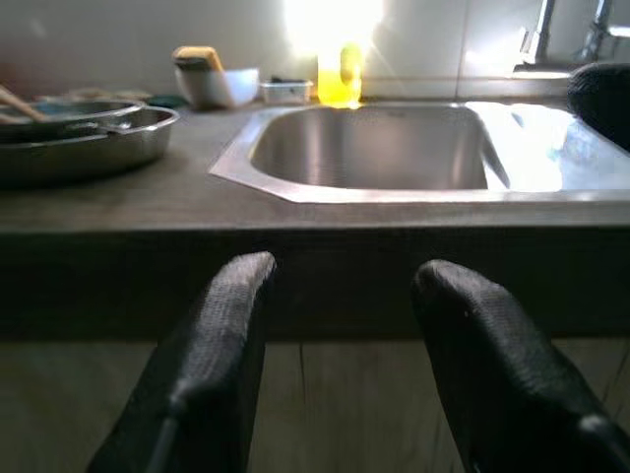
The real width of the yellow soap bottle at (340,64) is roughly 6.9 centimeters.
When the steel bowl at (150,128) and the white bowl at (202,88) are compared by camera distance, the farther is the white bowl.
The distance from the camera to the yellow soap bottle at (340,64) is 63.8 centimeters.
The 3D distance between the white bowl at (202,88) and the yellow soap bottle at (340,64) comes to 21.9 centimeters.
